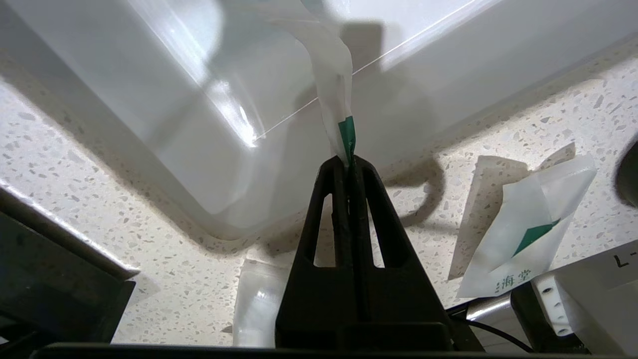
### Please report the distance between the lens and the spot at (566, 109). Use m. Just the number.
0.152

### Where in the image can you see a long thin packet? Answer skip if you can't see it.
(332, 69)

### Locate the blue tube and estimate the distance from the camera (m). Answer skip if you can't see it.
skip

